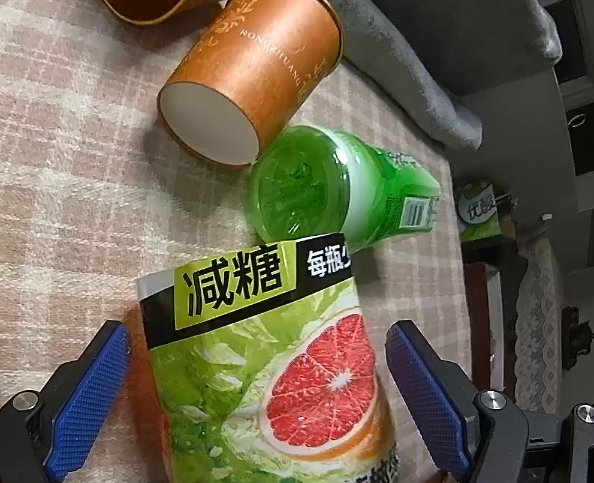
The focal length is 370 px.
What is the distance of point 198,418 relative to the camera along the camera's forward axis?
91 millimetres

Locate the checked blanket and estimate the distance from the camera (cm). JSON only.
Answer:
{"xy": [39, 78], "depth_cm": 11.4}

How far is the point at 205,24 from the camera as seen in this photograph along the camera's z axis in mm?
188

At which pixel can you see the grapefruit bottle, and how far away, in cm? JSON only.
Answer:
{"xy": [273, 402], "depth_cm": 8.9}

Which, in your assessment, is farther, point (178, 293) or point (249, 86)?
point (249, 86)

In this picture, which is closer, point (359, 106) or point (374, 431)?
point (374, 431)

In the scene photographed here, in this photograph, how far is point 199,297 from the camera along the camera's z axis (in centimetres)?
9.5

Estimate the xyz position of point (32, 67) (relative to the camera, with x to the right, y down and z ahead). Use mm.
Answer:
(-109, -72, 112)

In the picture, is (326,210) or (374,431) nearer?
(374,431)

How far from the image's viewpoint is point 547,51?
1.014 feet

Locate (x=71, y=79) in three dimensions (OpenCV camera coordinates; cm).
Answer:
(-9.6, -6.9, 12.5)

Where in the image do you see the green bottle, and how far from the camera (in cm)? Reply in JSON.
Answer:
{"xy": [338, 186], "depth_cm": 14.7}

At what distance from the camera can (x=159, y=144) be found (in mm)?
155

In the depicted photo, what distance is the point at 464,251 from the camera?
73.4 centimetres

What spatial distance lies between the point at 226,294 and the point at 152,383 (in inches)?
2.70

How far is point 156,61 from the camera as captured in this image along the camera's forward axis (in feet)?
0.52

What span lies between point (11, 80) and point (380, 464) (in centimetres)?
19.0

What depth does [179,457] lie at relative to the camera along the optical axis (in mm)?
92

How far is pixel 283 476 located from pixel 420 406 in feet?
0.14

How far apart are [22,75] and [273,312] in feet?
0.45
